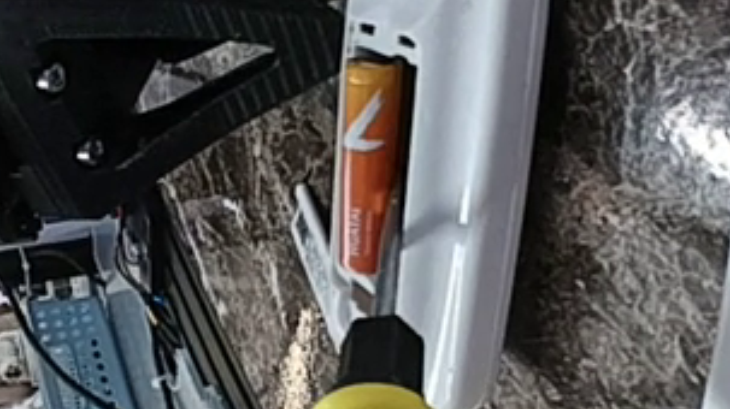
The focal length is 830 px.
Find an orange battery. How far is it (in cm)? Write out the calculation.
Location: (372, 80)
Edges: (364, 277), (373, 58)
Size in pixels = √((373 - 364)² + (277 - 58)²) = 219 px
Physical size ≈ 4.3 cm
Distance = focal length × physical size / size in pixels = 830 × 4.3 / 219 = 16.3 cm
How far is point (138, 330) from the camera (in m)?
0.655
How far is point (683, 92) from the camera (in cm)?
12.1
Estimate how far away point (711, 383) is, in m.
0.100
